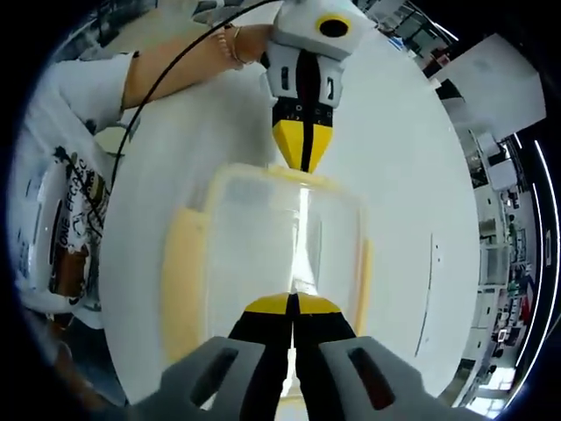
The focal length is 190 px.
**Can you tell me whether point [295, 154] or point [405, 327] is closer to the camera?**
point [295, 154]

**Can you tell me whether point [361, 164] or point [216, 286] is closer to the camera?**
point [216, 286]

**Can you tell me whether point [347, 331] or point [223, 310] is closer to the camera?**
point [347, 331]

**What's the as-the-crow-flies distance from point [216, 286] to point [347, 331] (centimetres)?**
15.3 centimetres

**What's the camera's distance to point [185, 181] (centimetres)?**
18.5 centimetres

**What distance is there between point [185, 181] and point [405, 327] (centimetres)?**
43.3 centimetres

